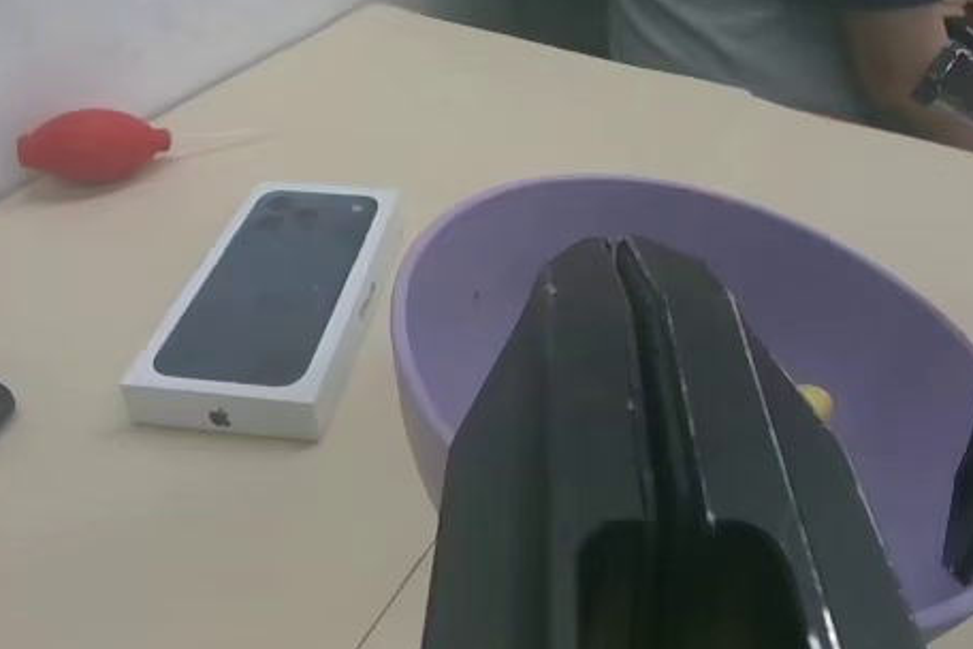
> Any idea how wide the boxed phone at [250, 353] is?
3.7 inches
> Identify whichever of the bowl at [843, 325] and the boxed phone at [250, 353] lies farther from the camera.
The boxed phone
